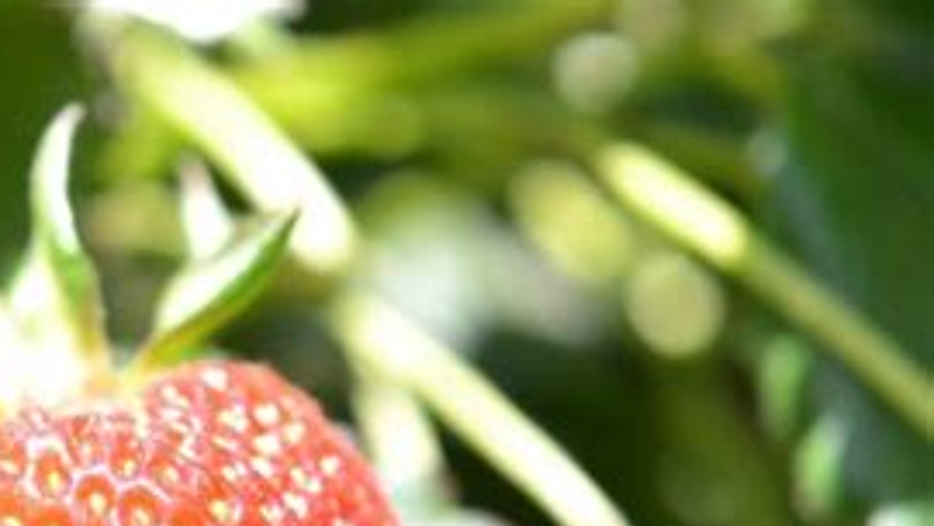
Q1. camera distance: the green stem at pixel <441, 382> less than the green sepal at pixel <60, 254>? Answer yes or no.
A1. No.

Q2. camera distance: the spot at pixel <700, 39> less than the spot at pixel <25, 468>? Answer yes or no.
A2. No.

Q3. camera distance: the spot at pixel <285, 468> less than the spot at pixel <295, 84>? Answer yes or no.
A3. Yes.

